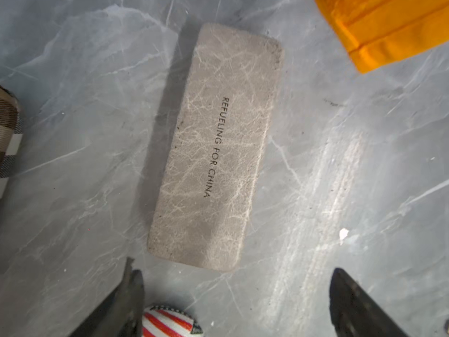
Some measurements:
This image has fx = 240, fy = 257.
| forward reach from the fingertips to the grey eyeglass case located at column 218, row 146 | 9 centimeters |
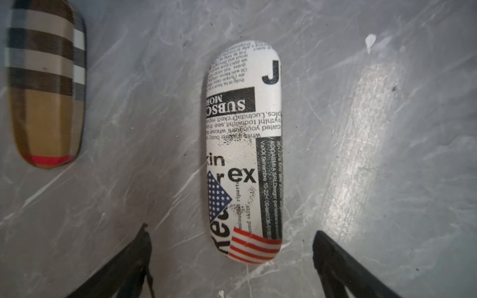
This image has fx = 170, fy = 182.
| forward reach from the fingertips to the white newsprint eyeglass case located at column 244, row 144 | 4 centimeters |
